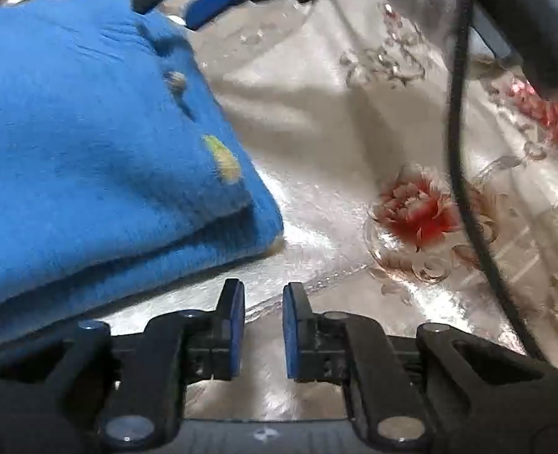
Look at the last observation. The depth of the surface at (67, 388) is 0.070 meters.
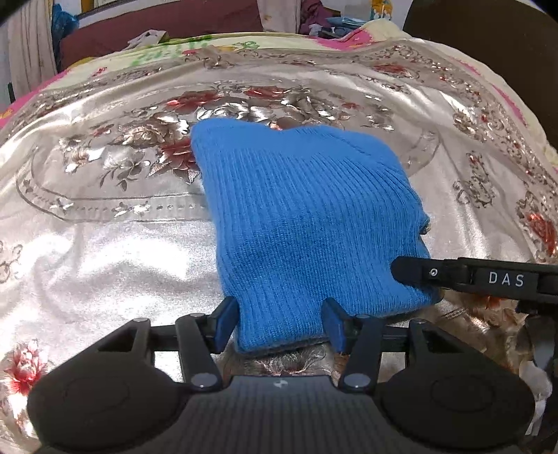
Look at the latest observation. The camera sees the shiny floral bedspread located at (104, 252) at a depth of 0.188 meters.
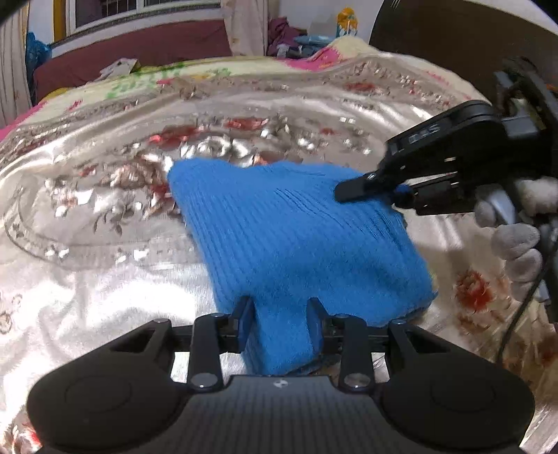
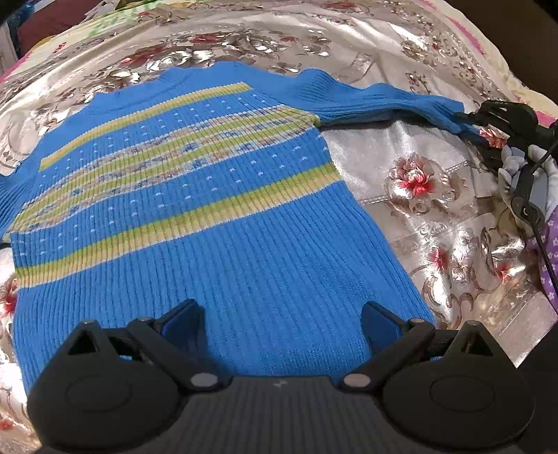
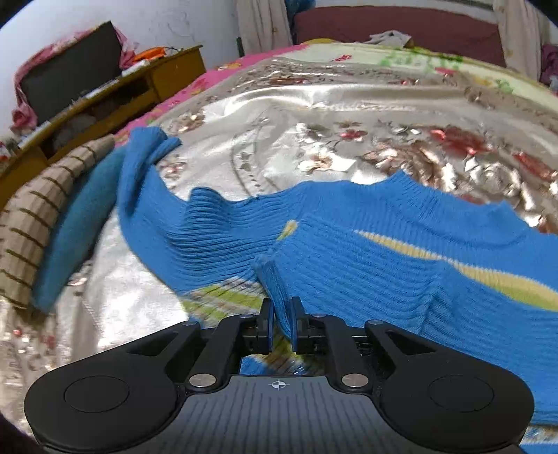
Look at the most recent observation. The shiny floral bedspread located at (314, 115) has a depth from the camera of 0.362 meters.
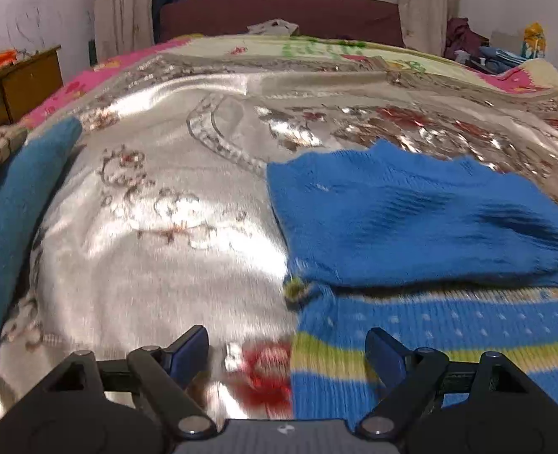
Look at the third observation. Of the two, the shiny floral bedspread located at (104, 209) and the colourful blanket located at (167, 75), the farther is the colourful blanket.
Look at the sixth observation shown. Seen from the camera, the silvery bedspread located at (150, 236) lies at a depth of 0.223 meters.
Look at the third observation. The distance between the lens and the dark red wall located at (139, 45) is 1.233 meters.
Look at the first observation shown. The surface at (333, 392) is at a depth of 0.187 meters.
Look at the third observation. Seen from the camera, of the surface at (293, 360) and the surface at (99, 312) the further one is the surface at (99, 312).
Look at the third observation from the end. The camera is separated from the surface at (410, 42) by 0.424 meters.
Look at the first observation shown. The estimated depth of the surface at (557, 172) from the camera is 0.330 meters.
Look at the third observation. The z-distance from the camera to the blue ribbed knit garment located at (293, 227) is 0.188 meters.
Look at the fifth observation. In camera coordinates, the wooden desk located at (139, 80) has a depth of 0.972 meters.
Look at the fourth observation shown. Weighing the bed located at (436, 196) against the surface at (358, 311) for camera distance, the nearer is the surface at (358, 311).
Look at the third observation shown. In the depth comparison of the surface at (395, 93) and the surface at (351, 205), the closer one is the surface at (351, 205).
